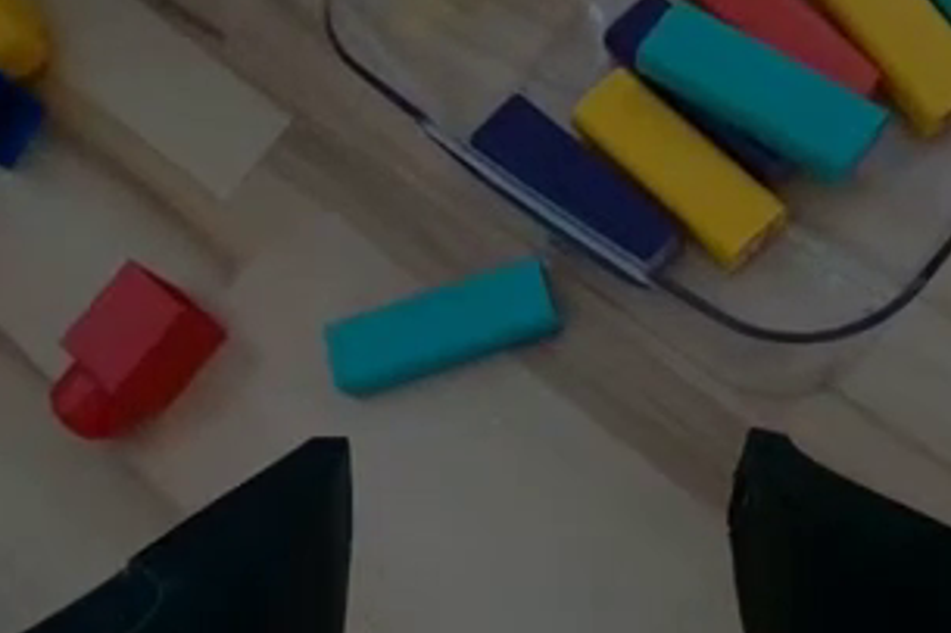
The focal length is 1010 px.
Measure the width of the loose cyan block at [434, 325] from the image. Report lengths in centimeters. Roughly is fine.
~3cm
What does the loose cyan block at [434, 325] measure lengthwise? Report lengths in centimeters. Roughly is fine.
~8cm
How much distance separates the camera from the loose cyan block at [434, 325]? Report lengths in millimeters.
~329mm
